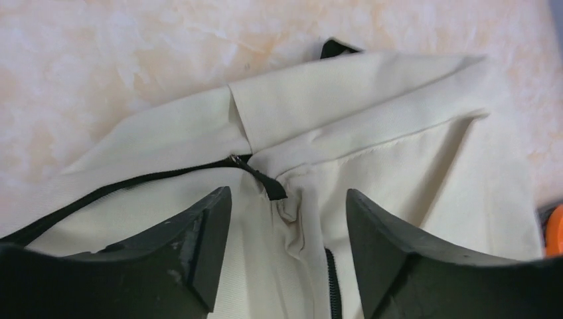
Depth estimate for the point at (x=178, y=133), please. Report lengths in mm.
Estimated at 186 millimeters.
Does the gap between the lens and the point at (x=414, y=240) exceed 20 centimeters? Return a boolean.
false
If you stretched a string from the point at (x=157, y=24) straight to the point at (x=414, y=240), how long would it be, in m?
Just about 0.251 meters.
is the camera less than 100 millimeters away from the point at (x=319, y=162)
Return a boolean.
false
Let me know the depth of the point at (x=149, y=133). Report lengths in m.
Roughly 0.178 meters.
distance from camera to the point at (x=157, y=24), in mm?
Roughly 237 millimeters.
